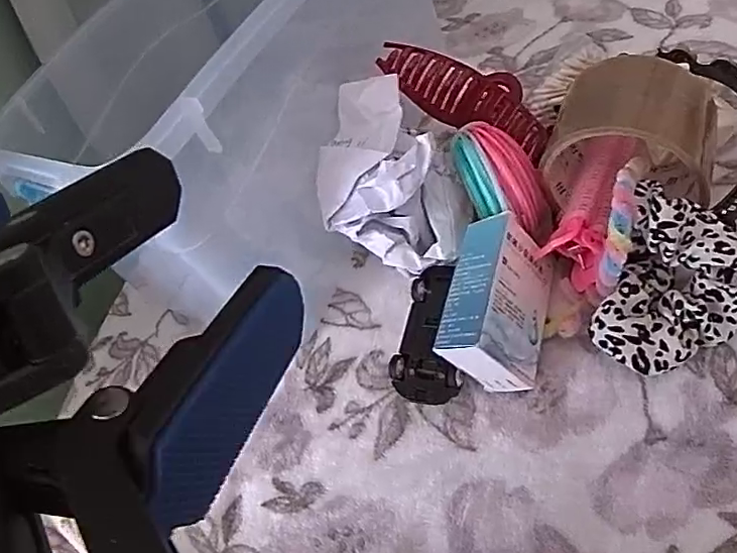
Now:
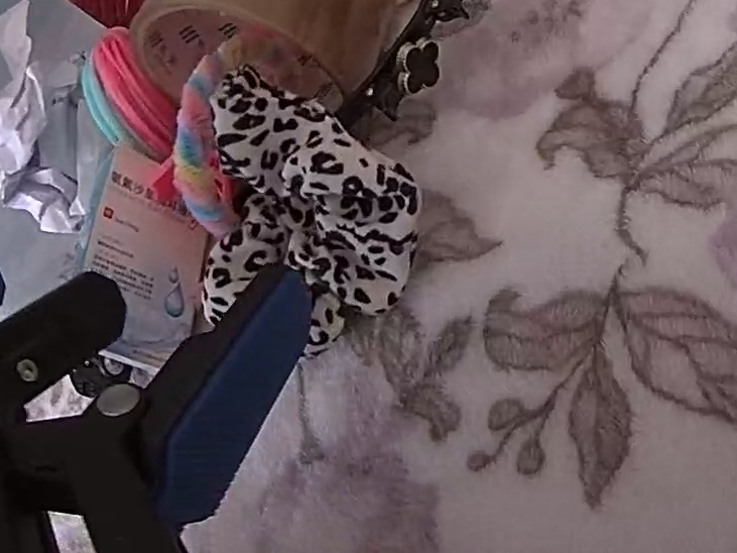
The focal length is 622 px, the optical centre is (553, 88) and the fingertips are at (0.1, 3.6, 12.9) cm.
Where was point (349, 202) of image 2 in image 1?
[727, 272]
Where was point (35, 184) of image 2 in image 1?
[385, 225]
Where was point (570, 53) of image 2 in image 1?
out of view
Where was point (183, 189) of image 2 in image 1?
[611, 253]
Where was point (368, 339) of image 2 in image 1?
[701, 362]
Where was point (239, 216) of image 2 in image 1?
[622, 275]
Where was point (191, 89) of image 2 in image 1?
[622, 187]
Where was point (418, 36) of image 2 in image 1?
out of view
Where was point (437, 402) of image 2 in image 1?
out of view
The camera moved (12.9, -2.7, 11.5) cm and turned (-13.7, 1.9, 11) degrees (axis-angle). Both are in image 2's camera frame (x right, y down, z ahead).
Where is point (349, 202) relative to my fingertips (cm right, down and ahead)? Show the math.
Same point in image 1: (727, 272)
Lens distortion: too large to triangulate
Estimated depth ≈ 15.4 cm
Right of the camera ≈ -5.3 cm
Down from the camera ≈ 3.0 cm
Offset = (right, down, depth) − fingertips = (-5.3, 3.0, 15.4) − (0.1, 3.6, 12.9) = (-5.4, -0.6, 2.5) cm
Would closing now pinch that exact spot? no
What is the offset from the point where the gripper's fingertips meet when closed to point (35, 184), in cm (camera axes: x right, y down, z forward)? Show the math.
Same point in image 1: (385, 225)
Lens distortion: too large to triangulate
Estimated depth ≈ 18.5 cm
Right of the camera ≈ -21.1 cm
Down from the camera ≈ 3.9 cm
Offset = (right, down, depth) − fingertips = (-21.1, 3.9, 18.5) − (0.1, 3.6, 12.9) = (-21.2, 0.3, 5.6) cm
Would closing now pinch that exact spot? no
